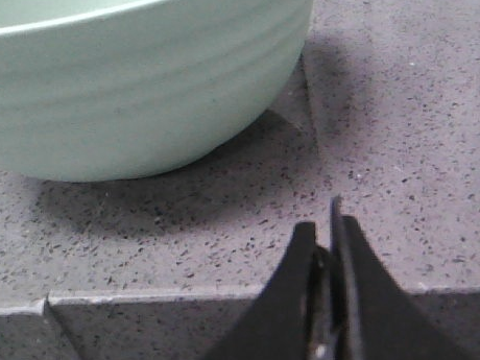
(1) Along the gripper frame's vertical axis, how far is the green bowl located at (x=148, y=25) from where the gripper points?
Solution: 4.3 cm up.
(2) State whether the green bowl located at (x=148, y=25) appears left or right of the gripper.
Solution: Left.
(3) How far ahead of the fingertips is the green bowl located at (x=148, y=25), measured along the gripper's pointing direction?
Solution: 5.7 cm.
